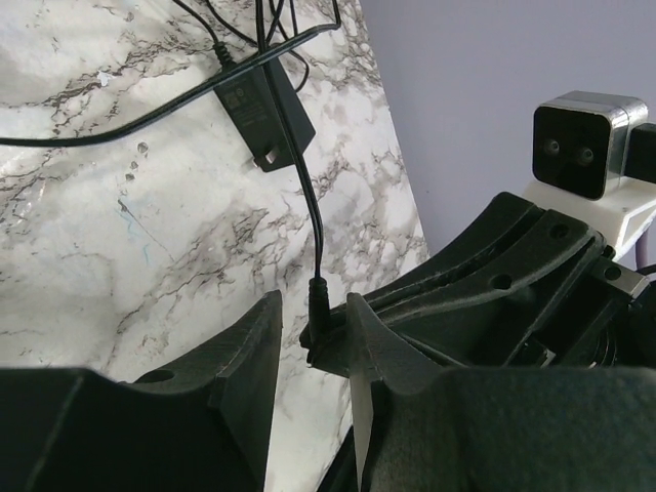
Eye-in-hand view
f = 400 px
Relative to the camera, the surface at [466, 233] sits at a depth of 18.8 cm.
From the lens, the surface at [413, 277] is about 17.4 cm away.
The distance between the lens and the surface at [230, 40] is 28.3 cm.
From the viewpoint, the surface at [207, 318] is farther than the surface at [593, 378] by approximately 20.7 cm.
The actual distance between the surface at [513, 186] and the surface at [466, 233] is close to 38.4 cm.
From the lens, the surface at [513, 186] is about 52.3 cm away.
